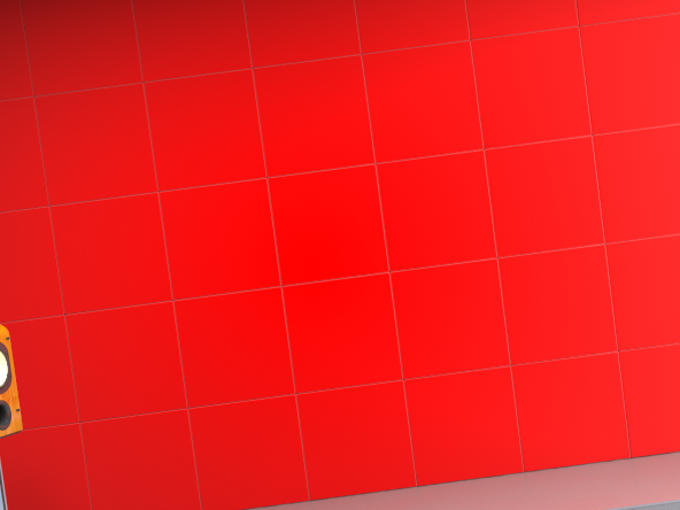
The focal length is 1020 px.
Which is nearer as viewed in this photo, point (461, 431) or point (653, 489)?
point (653, 489)

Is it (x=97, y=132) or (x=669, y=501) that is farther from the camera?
(x=97, y=132)

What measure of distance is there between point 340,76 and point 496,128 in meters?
0.75

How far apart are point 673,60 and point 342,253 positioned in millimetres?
1749

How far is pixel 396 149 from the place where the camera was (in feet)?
15.4

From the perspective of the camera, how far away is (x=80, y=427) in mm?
4628

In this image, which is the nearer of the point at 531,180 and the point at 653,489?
the point at 653,489

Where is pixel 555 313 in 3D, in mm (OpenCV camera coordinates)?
(991, 268, 4694)

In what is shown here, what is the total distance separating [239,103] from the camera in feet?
15.3

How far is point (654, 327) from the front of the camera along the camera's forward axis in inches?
185

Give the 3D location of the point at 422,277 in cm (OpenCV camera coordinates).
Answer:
(38, 10, 468)

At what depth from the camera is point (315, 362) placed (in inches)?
183

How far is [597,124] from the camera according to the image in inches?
185

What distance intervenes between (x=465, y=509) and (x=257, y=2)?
95.1 inches

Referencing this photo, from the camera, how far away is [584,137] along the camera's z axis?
15.4 ft

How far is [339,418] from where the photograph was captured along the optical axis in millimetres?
4662

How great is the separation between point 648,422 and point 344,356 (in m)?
1.44

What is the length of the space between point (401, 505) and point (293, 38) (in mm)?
2141

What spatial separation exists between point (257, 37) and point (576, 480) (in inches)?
95.6

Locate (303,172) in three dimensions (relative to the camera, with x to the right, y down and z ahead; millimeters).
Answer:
(-165, -374, 4670)

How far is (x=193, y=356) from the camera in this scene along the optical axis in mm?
4644
